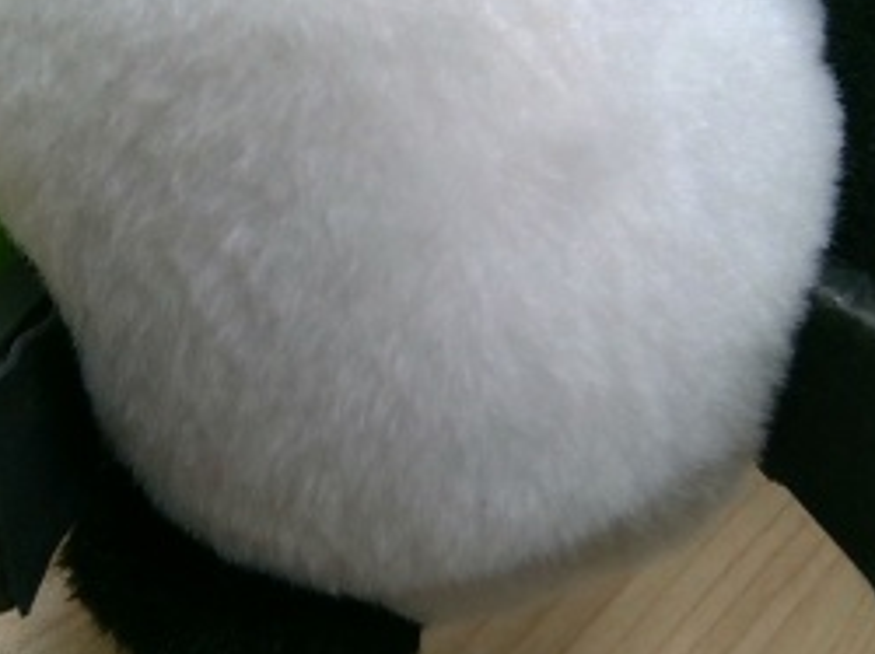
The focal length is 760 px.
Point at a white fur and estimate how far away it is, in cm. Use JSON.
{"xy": [379, 103], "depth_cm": 6.7}
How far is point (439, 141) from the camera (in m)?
0.068
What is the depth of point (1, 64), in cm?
7.3
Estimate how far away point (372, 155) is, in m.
0.067
